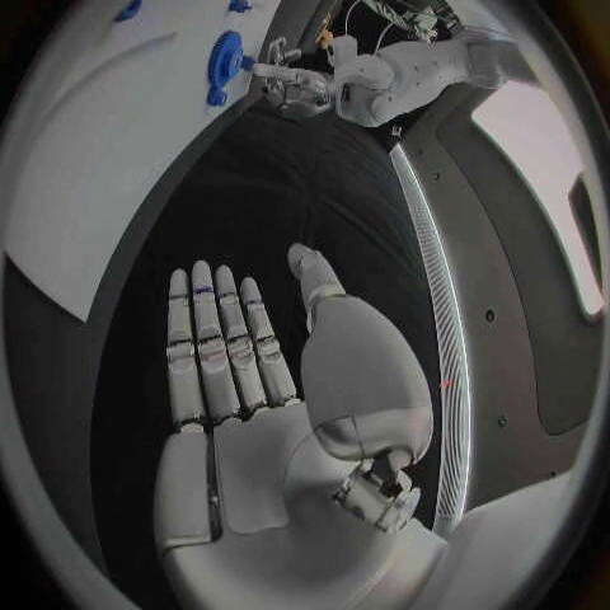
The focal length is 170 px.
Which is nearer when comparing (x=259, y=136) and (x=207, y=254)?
(x=207, y=254)

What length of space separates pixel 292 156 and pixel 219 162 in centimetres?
50.2

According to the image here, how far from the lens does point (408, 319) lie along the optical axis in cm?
113.0

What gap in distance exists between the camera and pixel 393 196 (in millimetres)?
1643

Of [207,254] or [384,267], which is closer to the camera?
[207,254]

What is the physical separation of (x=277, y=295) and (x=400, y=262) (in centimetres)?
113.6

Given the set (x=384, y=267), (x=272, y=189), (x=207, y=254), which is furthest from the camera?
(x=384, y=267)

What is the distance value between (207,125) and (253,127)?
1.09 meters

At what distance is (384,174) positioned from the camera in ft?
5.65

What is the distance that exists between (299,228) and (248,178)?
34.9cm

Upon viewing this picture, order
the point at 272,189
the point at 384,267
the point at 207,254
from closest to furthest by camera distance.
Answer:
the point at 207,254 → the point at 272,189 → the point at 384,267

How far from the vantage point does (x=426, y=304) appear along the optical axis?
134.7 centimetres

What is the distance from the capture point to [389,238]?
1.30 meters

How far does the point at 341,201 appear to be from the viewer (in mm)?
1105

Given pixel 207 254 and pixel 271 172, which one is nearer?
pixel 207 254

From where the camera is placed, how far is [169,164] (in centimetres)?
13.4

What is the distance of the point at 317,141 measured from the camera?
121.0 cm

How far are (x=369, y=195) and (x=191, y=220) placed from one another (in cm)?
139.5

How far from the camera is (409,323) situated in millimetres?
1127

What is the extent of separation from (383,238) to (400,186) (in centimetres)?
133.2

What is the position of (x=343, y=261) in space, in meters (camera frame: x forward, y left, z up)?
(0.950, -0.248, 0.197)

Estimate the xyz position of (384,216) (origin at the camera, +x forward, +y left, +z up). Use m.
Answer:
(1.366, -0.758, 0.633)

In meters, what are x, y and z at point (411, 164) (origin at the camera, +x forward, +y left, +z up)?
(2.123, -1.823, 1.841)
